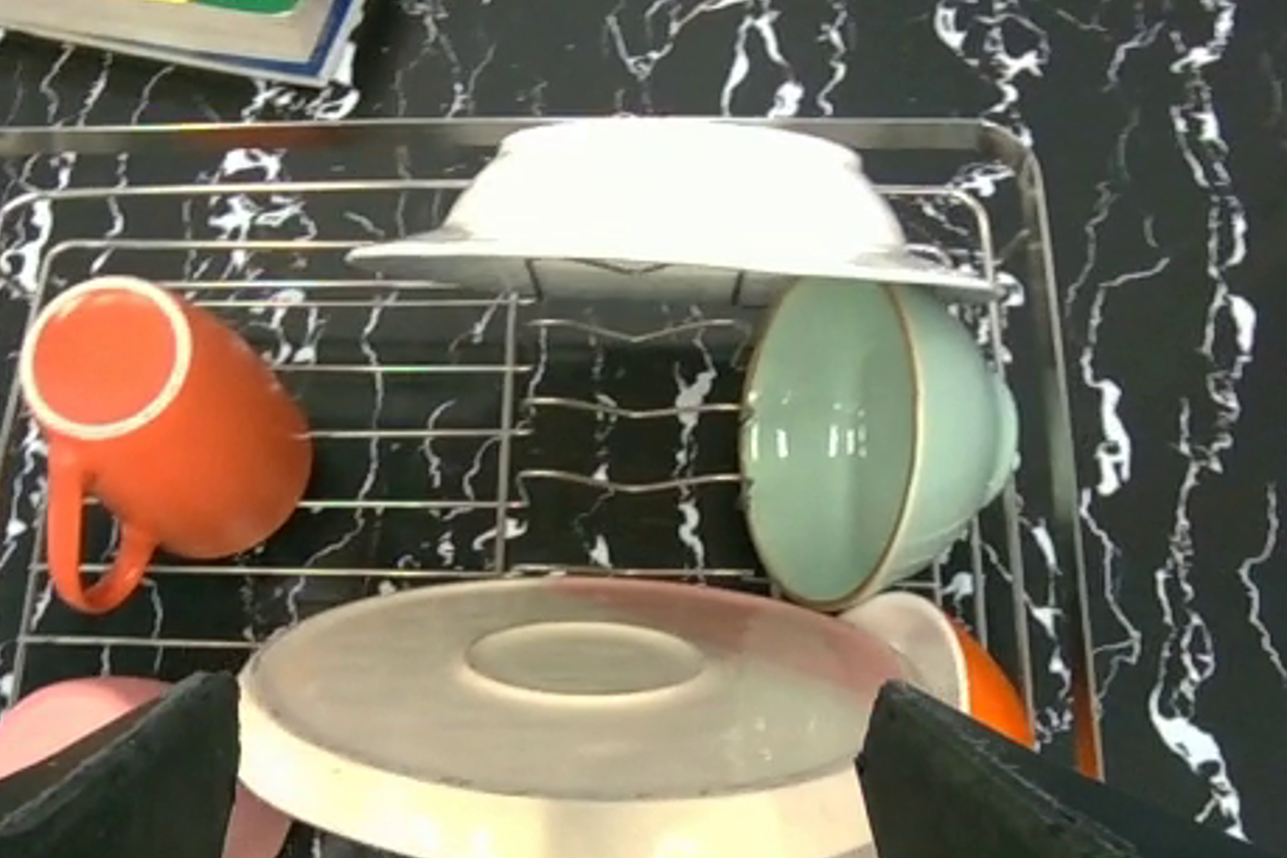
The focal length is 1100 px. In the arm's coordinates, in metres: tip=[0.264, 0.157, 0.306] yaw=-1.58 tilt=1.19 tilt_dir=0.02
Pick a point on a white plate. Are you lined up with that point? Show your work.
White plate: at (570, 727)
Going straight down, the gripper lands at: (580, 789)
Error right in the image ~ -0.004 m
Error up in the image ~ 0.020 m
Image right, in the arm's axes = (cos(yaw), sin(yaw)) = (cos(-1.58), sin(-1.58)) = (-0.009, -1.000)
Image up, in the arm's axes = (-sin(yaw), cos(yaw)) = (1.000, -0.009)
Move = error right * image right + error up * image up = -0.004 * (-0.009, -1.000) + 0.020 * (1.000, -0.009) = (0.020, 0.004) m
New position = tip + move = (0.264, 0.157) + (0.020, 0.004) = (0.284, 0.161) m
Distance to move = sqrt(0.020**2 + 0.004**2) = 0.02040 m
Lined up (within 0.02 m)? 0.02040 >= 0.02, so no
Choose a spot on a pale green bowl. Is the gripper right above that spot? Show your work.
Pale green bowl: at (881, 438)
Going straight down, the gripper lands at: (580, 789)
Error right in the image ~ 0.100 m
Error up in the image ~ 0.134 m
Image right, in the arm's axes = (cos(yaw), sin(yaw)) = (cos(-1.58), sin(-1.58)) = (-0.009, -1.000)
Image up, in the arm's axes = (-sin(yaw), cos(yaw)) = (1.000, -0.009)
Move = error right * image right + error up * image up = 0.100 * (-0.009, -1.000) + 0.134 * (1.000, -0.009) = (0.133, -0.101) m
New position = tip + move = (0.264, 0.157) + (0.133, -0.101) = (0.397, 0.056) m
Distance to move = sqrt(0.133**2 + (-0.101)**2) = 0.167 m
Lined up (within 0.02 m)? 0.167 >= 0.02, so no
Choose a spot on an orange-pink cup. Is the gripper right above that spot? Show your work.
Orange-pink cup: at (169, 424)
Going straight down, the gripper lands at: (580, 789)
Error right in the image ~ -0.135 m
Error up in the image ~ 0.127 m
Image right, in the arm's axes = (cos(yaw), sin(yaw)) = (cos(-1.58), sin(-1.58)) = (-0.009, -1.000)
Image up, in the arm's axes = (-sin(yaw), cos(yaw)) = (1.000, -0.009)
Move = error right * image right + error up * image up = -0.135 * (-0.009, -1.000) + 0.127 * (1.000, -0.009) = (0.128, 0.134) m
New position = tip + move = (0.264, 0.157) + (0.128, 0.134) = (0.392, 0.291) m
Distance to move = sqrt(0.128**2 + 0.134**2) = 0.185 m
Lined up (within 0.02 m)? 0.185 >= 0.02, so no
